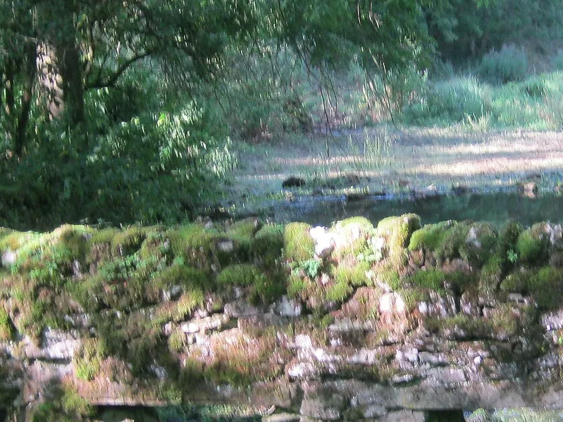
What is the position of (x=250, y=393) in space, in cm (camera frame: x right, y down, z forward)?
(-15, 90, 540)

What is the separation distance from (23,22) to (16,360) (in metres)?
4.84

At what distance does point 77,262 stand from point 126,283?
28 centimetres

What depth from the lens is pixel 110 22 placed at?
10.5 m

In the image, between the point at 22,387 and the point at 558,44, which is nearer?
the point at 22,387

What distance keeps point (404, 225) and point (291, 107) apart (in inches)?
333

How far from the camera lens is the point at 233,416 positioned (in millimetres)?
7025

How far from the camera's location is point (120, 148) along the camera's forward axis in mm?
10348

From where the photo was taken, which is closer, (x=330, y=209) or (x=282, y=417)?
(x=282, y=417)

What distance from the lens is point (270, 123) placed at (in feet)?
53.7

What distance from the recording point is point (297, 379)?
537 cm

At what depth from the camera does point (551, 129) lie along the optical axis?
20.5 meters

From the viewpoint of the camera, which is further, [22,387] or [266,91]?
[266,91]

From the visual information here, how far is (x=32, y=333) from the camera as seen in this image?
5.70 metres

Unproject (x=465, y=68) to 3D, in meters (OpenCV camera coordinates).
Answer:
(5.42, -4.21, 32.46)

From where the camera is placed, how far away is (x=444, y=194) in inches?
493

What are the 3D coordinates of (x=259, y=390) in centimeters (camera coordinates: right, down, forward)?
(-11, 88, 541)

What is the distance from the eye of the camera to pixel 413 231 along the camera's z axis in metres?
5.25

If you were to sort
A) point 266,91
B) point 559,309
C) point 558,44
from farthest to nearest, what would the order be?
point 558,44 > point 266,91 > point 559,309

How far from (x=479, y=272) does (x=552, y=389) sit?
2.10ft

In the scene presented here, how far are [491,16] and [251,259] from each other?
28.6 meters

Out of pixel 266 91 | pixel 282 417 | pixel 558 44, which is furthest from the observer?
pixel 558 44

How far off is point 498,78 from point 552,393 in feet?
89.9
